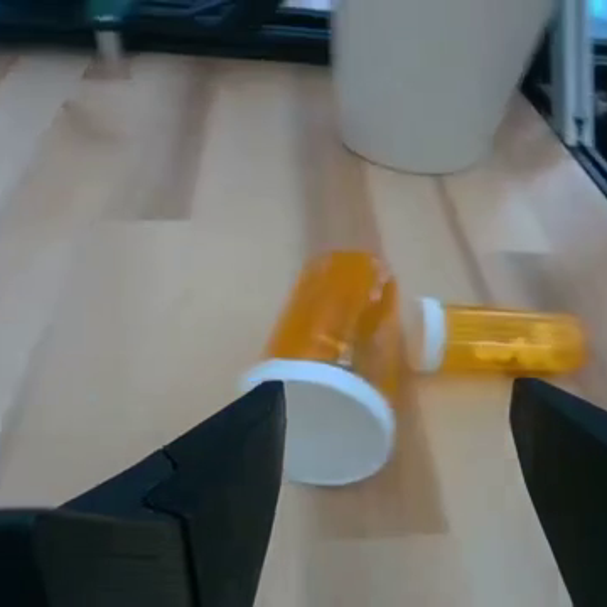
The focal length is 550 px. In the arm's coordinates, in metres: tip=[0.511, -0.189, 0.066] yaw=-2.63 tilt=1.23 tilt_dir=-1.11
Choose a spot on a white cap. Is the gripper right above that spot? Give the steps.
White cap: at (339, 418)
Spot straight below the gripper: (354, 555)
Gap right in the picture: about -0.008 m
Gap up in the picture: about 0.022 m
Picture right, in the arm's axes = (cos(yaw), sin(yaw)) = (cos(-2.63), sin(-2.63)) = (-0.872, -0.490)
Picture up, in the arm's axes = (-sin(yaw), cos(yaw)) = (0.490, -0.872)
Move = gap right * picture right + gap up * picture up = -0.008 * (-0.872, -0.490) + 0.022 * (0.490, -0.872) = (0.018, -0.015) m
Goal = tip + move = (0.511, -0.189) + (0.018, -0.015) = (0.529, -0.204) m
Length of the move = sqrt(0.018^2 + (-0.015)^2) = 0.023 m
Lined up (within 0.02 m)? 0.023 >= 0.02, so no
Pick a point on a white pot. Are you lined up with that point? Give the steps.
White pot: at (430, 56)
Spot straight below the gripper: (354, 555)
Gap right in the picture: about 0.028 m
Gap up in the picture: about 0.210 m
Picture right, in the arm's axes = (cos(yaw), sin(yaw)) = (cos(-2.63), sin(-2.63)) = (-0.872, -0.490)
Picture up, in the arm's axes = (-sin(yaw), cos(yaw)) = (0.490, -0.872)
Move = gap right * picture right + gap up * picture up = 0.028 * (-0.872, -0.490) + 0.210 * (0.490, -0.872) = (0.078, -0.197) m
Goal = tip + move = (0.511, -0.189) + (0.078, -0.197) = (0.589, -0.386) m
Length of the move = sqrt(0.078^2 + (-0.197)^2) = 0.212 m
Lined up (within 0.02 m)? 0.212 >= 0.02, so no
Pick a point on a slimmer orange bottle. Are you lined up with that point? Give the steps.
Slimmer orange bottle: at (464, 338)
Spot straight below the gripper: (354, 555)
Gap right in the picture: about 0.037 m
Gap up in the picture: about 0.071 m
Picture right, in the arm's axes = (cos(yaw), sin(yaw)) = (cos(-2.63), sin(-2.63)) = (-0.872, -0.490)
Picture up, in the arm's axes = (-sin(yaw), cos(yaw)) = (0.490, -0.872)
Move = gap right * picture right + gap up * picture up = 0.037 * (-0.872, -0.490) + 0.071 * (0.490, -0.872) = (0.003, -0.080) m
Goal = tip + move = (0.511, -0.189) + (0.003, -0.080) = (0.514, -0.269) m
Length of the move = sqrt(0.003^2 + (-0.080)^2) = 0.080 m
Lined up (within 0.02 m)? 0.080 >= 0.02, so no
